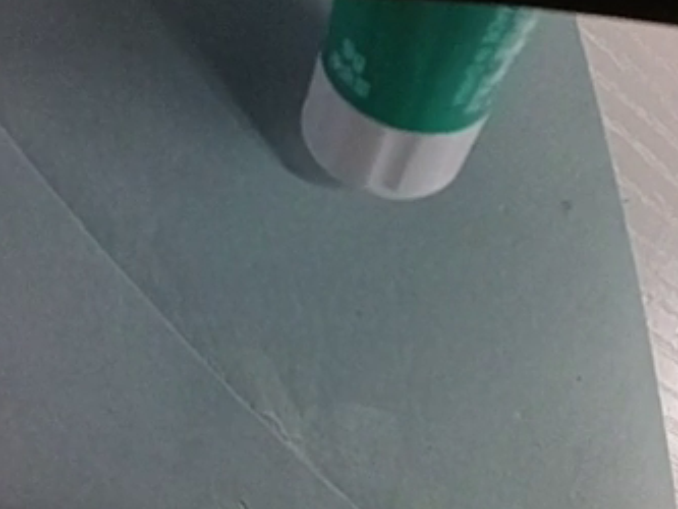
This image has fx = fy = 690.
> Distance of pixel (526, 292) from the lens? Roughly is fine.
0.10 m
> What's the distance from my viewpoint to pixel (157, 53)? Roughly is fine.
0.07 m
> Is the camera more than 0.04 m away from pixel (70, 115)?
yes
